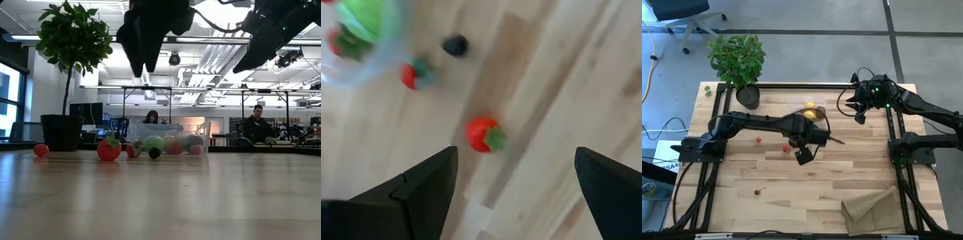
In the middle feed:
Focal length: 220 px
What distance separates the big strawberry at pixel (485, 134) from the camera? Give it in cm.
22.8 cm
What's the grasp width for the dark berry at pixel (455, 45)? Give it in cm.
2.3 cm
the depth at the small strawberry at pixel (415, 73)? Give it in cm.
22.5 cm
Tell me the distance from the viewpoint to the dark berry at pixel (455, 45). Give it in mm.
217 mm
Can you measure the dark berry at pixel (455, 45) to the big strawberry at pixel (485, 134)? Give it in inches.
3.7 in
